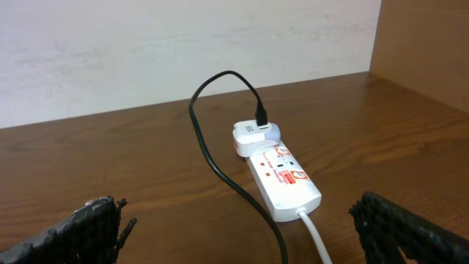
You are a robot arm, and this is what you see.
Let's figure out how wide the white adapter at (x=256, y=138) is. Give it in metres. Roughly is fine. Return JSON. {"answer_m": 0.07}
